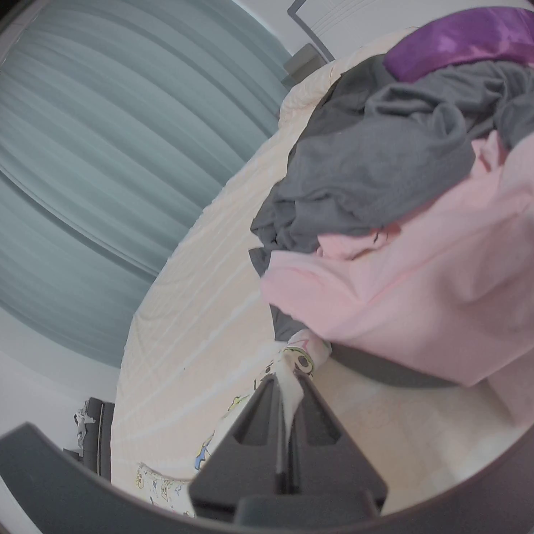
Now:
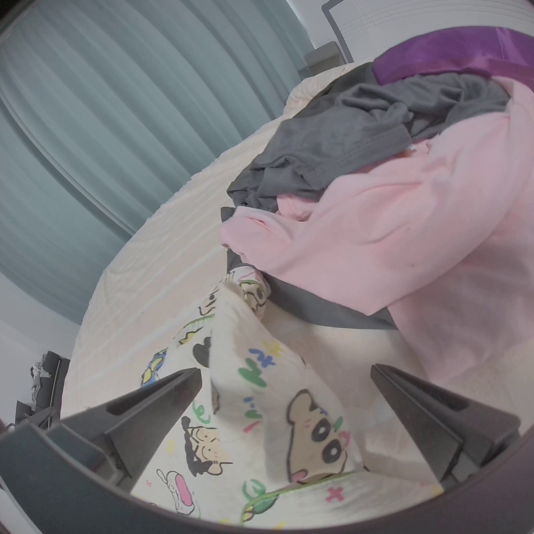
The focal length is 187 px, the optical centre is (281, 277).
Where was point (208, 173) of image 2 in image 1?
[219, 204]
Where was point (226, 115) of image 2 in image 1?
[223, 142]
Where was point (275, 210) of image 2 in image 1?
[316, 248]
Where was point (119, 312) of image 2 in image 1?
[158, 364]
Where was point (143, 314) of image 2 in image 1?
[185, 370]
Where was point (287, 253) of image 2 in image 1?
[360, 319]
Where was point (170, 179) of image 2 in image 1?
[181, 215]
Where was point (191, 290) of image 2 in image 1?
[235, 346]
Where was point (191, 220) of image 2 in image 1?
[214, 260]
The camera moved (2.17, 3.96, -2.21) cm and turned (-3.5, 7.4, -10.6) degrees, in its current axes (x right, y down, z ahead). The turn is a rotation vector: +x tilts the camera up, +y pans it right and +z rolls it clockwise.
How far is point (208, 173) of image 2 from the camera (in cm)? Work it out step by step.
In image 1: (219, 204)
Lens distortion: too large to triangulate
Depth by eye ≈ 64.0 cm
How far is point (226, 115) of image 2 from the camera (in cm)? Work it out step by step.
In image 1: (223, 142)
Lens distortion: too large to triangulate
Depth by eye ≈ 86.2 cm
